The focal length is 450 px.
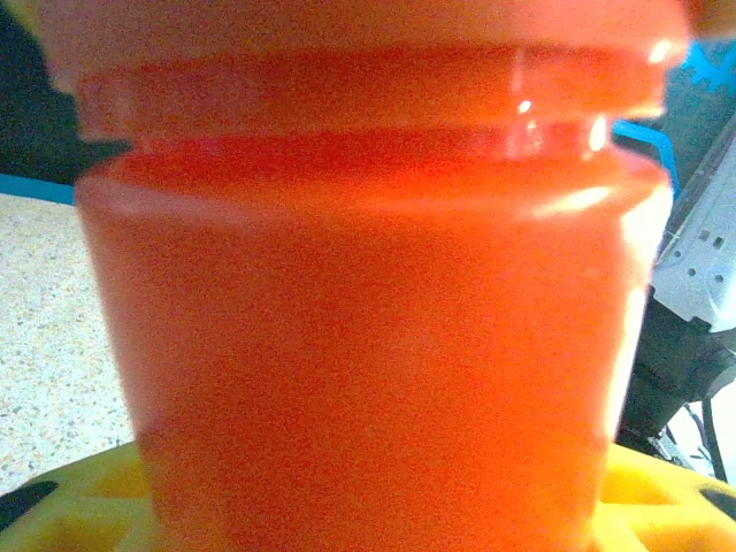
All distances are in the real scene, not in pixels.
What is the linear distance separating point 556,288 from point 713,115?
77.6 cm

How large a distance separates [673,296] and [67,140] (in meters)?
0.67

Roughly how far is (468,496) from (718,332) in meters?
0.39

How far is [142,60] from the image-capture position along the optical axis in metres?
0.05

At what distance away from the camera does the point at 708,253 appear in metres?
0.33

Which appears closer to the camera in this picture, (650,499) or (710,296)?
(650,499)

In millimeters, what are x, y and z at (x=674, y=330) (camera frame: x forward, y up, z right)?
(358, -45, 248)

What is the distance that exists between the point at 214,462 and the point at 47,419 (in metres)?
0.32

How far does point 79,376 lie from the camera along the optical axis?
327 millimetres

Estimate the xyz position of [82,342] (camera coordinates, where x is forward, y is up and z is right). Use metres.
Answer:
(0.356, -0.054, -0.229)

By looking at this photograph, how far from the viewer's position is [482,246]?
4.7 centimetres

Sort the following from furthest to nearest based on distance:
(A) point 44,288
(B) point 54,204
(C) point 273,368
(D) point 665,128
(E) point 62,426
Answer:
(D) point 665,128 > (B) point 54,204 > (A) point 44,288 > (E) point 62,426 > (C) point 273,368

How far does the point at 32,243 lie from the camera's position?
1.454ft

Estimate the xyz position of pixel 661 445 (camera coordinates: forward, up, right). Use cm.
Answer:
(41.4, -15.9, 27.5)

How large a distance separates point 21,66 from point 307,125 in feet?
2.04

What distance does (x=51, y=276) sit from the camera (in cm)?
41.0

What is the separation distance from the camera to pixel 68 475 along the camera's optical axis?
64 mm

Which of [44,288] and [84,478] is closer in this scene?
[84,478]

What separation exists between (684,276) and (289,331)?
39.0 centimetres

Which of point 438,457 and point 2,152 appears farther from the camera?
point 2,152

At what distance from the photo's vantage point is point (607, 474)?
6.8 centimetres

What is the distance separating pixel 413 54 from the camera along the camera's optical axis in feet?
0.16

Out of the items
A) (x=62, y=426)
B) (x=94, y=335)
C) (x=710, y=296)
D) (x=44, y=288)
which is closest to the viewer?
(x=62, y=426)
